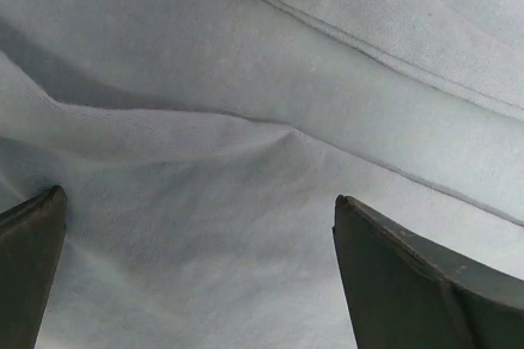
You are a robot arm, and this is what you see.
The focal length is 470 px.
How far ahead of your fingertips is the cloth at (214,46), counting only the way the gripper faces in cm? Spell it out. four centimetres
